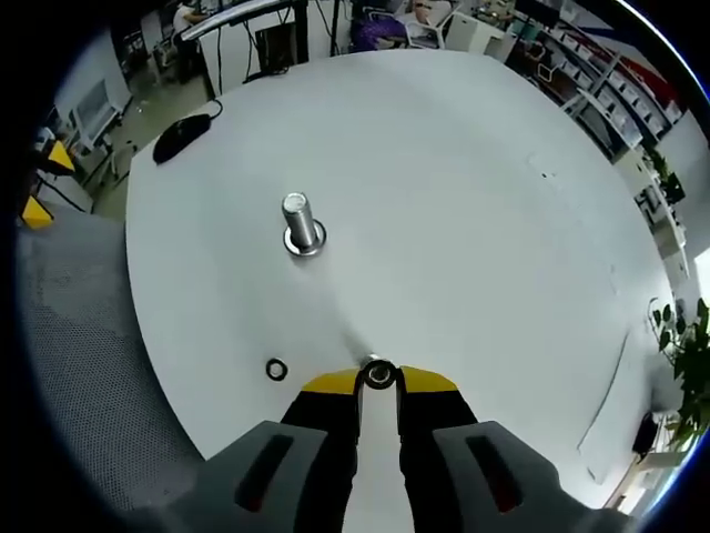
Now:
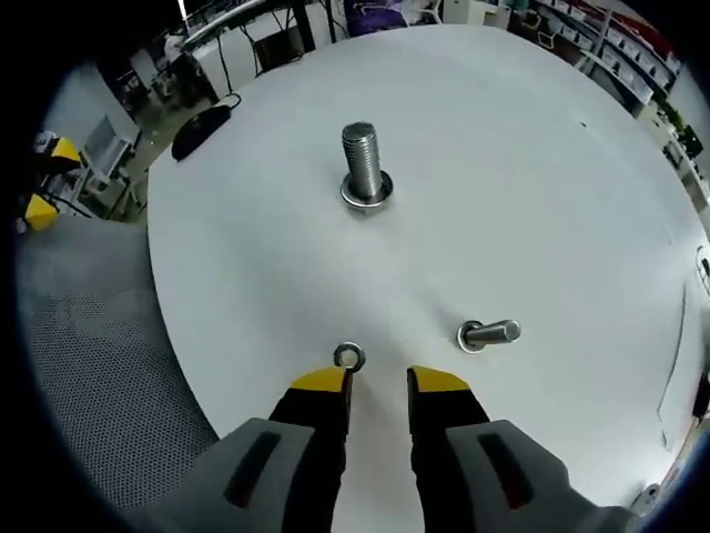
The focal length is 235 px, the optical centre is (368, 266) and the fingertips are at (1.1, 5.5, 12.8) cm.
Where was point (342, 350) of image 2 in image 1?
[271, 363]
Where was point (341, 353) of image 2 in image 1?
[270, 366]
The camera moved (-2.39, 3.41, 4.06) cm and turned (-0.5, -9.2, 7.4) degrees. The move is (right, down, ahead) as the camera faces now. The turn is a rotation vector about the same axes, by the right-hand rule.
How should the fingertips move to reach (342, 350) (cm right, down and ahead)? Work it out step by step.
Match in image 1: (271, 363)
Lens distortion: too large to triangulate
Estimated depth: about 14.0 cm
Right of the camera: about -1.6 cm
Down from the camera: about 5.2 cm
Offset = (right, down, depth) - fingertips = (-1.6, 5.2, 14.0) - (1.1, 5.5, 12.8) = (-2.7, -0.3, 1.2) cm
Is that point where the fingertips would close? maybe
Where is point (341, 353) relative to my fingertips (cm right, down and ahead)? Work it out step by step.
Match in image 1: (270, 366)
Lens distortion: too large to triangulate
Estimated depth: about 13.9 cm
Right of the camera: about -1.7 cm
Down from the camera: about 5.4 cm
Offset = (right, down, depth) - fingertips = (-1.7, 5.4, 13.9) - (1.1, 5.5, 12.8) = (-2.8, -0.1, 1.1) cm
Is that point where the fingertips would close? maybe
